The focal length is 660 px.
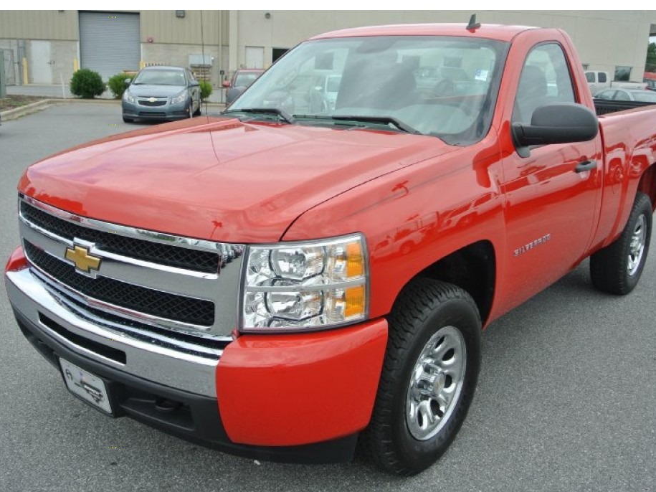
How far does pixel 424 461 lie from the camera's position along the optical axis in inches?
109

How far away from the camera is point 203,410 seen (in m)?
2.23

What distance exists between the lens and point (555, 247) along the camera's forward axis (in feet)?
11.9

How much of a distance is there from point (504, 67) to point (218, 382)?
219cm

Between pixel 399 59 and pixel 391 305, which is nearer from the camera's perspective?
pixel 391 305

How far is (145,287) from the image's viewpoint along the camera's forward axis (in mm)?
2332

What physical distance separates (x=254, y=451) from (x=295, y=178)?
39.0 inches

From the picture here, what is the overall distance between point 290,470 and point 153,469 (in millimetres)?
588

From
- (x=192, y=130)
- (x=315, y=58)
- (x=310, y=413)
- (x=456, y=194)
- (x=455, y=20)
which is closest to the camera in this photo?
(x=310, y=413)

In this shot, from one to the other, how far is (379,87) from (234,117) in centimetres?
85

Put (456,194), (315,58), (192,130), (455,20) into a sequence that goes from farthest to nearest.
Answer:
(455,20) > (315,58) > (192,130) > (456,194)

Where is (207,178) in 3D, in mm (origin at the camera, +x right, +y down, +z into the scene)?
(-449, -252, 2466)

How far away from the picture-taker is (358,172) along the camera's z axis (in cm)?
251

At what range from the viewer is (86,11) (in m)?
40.3

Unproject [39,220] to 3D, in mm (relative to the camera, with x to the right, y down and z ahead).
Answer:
(-1232, -108, 2826)

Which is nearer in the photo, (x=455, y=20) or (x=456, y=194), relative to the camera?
(x=456, y=194)

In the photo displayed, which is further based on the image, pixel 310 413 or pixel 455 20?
pixel 455 20

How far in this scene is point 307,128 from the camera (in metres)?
3.30

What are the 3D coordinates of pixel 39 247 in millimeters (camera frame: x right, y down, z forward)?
(-1223, 5, 2810)

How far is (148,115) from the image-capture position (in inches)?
688

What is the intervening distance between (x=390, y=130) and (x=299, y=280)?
1.24 metres

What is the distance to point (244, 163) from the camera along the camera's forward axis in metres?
2.65

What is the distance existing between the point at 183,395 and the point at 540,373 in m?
2.36
